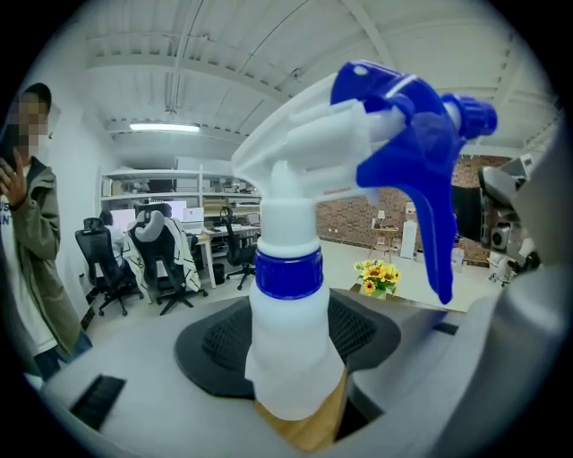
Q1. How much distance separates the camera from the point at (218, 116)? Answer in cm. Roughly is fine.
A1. 188 centimetres.

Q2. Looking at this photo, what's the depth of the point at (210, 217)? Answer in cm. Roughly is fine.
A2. 263 centimetres.

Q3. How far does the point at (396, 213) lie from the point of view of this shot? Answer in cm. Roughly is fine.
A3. 285 centimetres.

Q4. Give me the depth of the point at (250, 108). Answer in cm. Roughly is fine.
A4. 181 centimetres.

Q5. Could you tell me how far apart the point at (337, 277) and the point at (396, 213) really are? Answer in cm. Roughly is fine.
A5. 240 centimetres.

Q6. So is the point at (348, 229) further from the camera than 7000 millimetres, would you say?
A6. Nope.

